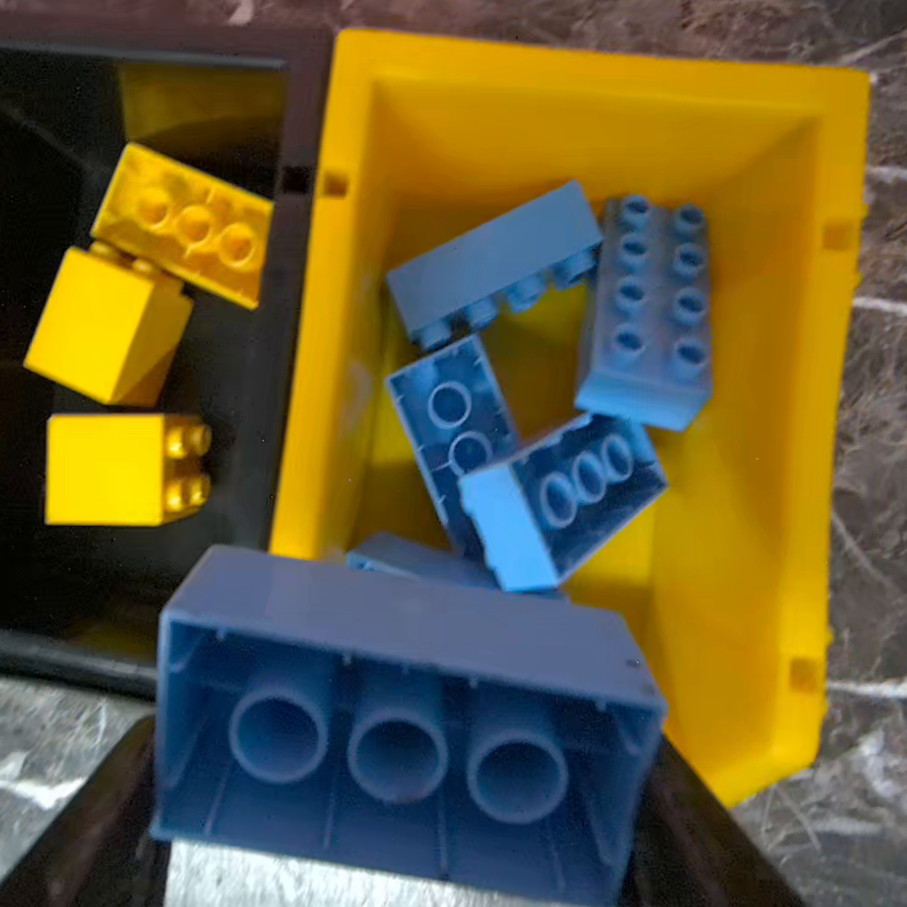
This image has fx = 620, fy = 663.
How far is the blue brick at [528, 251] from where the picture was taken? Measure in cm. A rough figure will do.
18
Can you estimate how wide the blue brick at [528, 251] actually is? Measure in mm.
27
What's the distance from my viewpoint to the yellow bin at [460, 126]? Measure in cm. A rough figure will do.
16
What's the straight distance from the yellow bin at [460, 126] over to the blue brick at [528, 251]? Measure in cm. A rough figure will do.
4
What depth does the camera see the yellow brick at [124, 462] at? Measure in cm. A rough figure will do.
19
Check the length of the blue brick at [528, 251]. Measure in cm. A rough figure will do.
6
